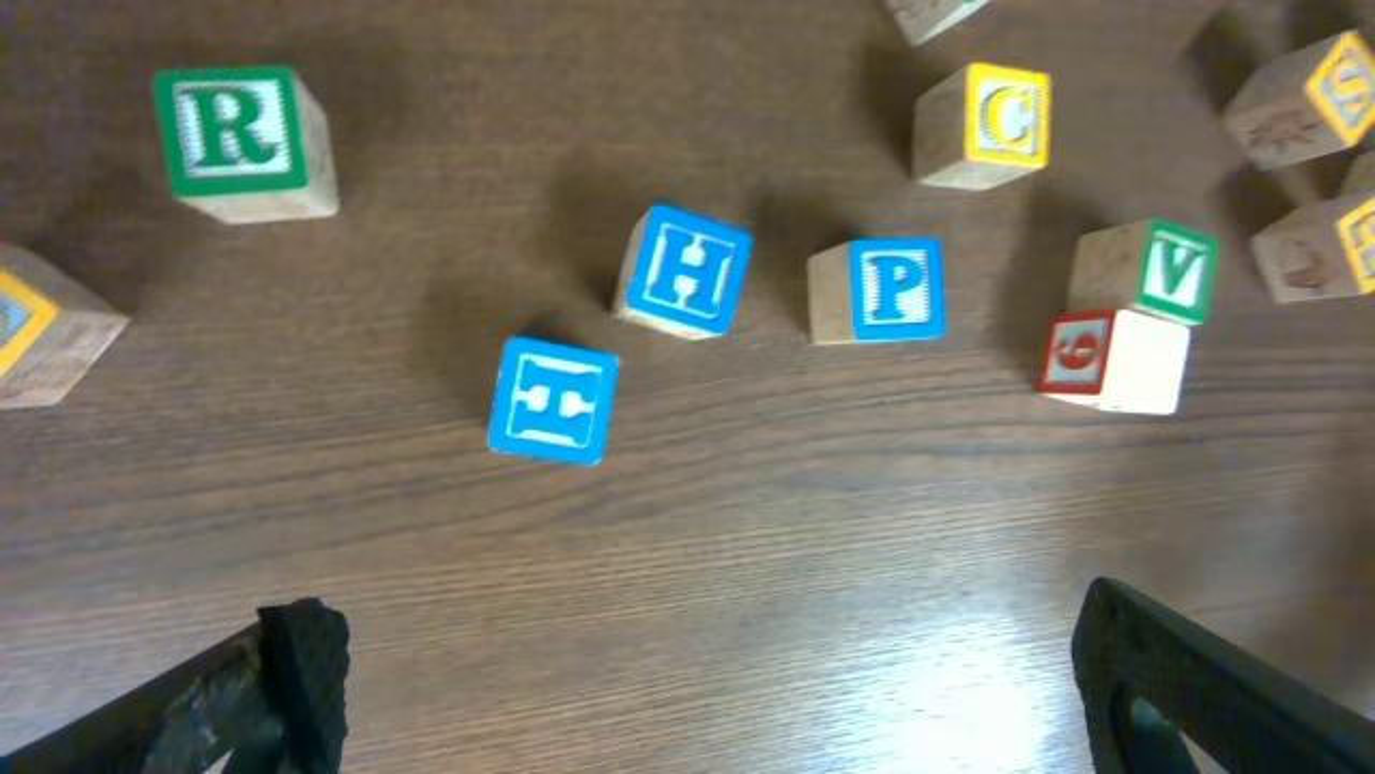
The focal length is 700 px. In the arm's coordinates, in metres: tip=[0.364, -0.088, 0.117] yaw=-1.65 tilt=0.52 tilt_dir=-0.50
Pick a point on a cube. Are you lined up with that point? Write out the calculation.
Cube: at (875, 278)
Going straight down, the gripper lands at: (592, 501)
Offset right in the image ~ 0.081 m
Offset up in the image ~ 0.069 m
Image right, in the arm's axes = (cos(yaw), sin(yaw)) = (cos(-1.65), sin(-1.65)) = (-0.079, -0.997)
Image up, in the arm's axes = (-sin(yaw), cos(yaw)) = (0.997, -0.079)
Move = offset right * image right + offset up * image up = 0.081 * (-0.079, -0.997) + 0.069 * (0.997, -0.079) = (0.062, -0.086) m
Target = tip + move = (0.364, -0.088) + (0.062, -0.086) = (0.426, -0.174) m
Distance to move = sqrt(0.062**2 + (-0.086)**2) = 0.106 m
Lined up (within 0.02 m)? 0.106 >= 0.02, so no
